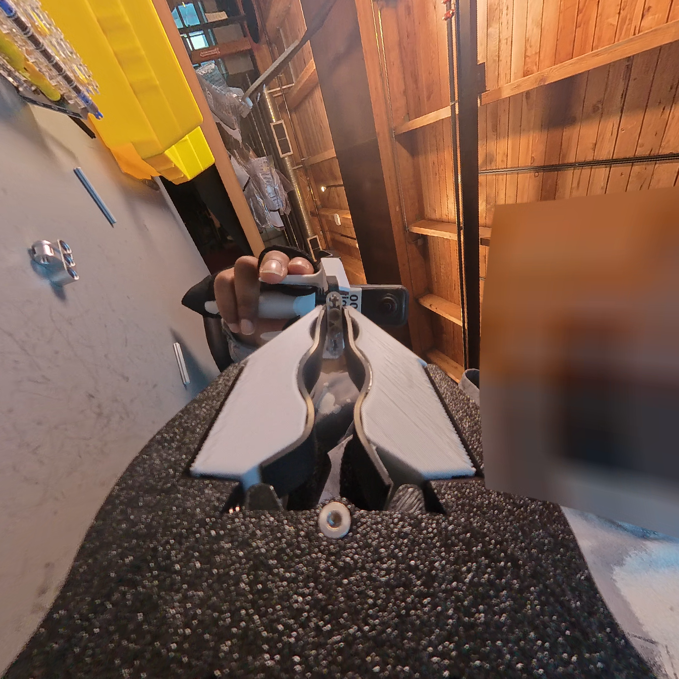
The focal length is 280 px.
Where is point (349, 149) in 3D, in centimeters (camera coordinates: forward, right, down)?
(404.9, 14.3, -269.7)

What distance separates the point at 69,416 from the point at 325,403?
36.8cm

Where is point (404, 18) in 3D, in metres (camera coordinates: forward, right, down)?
(3.161, 0.716, -3.561)

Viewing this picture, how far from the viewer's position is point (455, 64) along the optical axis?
8.135ft

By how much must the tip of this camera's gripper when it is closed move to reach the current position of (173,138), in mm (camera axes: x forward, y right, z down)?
(150, -177, -199)

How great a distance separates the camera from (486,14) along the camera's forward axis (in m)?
2.412

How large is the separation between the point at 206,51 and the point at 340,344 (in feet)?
20.702

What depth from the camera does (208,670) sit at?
37mm

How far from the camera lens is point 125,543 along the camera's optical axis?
52mm

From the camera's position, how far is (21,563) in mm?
74

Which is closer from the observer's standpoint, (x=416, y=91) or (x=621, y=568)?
(x=621, y=568)

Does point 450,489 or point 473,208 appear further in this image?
point 473,208

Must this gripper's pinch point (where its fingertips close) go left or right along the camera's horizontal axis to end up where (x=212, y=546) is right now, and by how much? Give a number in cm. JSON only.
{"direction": "left", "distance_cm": 2.2}

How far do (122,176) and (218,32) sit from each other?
20.408 ft

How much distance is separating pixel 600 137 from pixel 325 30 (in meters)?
3.333

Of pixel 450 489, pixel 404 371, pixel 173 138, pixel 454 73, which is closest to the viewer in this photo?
pixel 450 489

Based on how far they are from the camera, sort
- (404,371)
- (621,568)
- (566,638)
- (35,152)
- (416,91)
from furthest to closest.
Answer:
(416,91)
(621,568)
(35,152)
(404,371)
(566,638)

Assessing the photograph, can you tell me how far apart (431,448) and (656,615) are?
10.92 inches

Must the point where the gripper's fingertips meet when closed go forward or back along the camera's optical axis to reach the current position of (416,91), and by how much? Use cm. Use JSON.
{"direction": "forward", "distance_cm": 327.6}

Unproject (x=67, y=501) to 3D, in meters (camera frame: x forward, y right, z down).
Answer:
(0.093, -0.089, 0.053)

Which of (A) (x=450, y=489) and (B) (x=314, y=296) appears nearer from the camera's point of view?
(A) (x=450, y=489)

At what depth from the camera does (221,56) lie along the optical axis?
4.451 m

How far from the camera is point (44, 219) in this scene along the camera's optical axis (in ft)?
0.482

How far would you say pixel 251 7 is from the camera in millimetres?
3494

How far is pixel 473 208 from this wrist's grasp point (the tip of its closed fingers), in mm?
3346

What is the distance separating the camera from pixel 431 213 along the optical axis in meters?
4.119

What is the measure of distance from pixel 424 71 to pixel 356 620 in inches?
178.19
